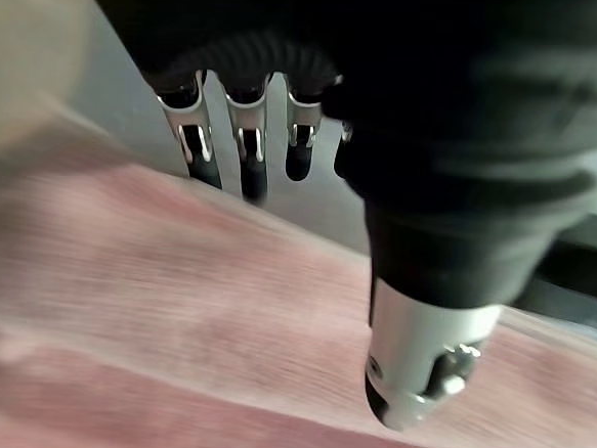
The spot at 330,77 has a depth from the camera of 3 in.
distance from the spot at 100,410 to the spot at 33,360 is roughly 2 in
Out of the spot at 100,410 and the spot at 551,135, closest to the camera is the spot at 551,135.
The spot at 201,23 and the spot at 122,411 differ in depth, and the closer of them is the spot at 201,23.
Between the spot at 487,255 and the spot at 33,360, the one more in the foreground is the spot at 487,255.
The estimated distance from the spot at 487,255 to the spot at 330,77 is 2 in.
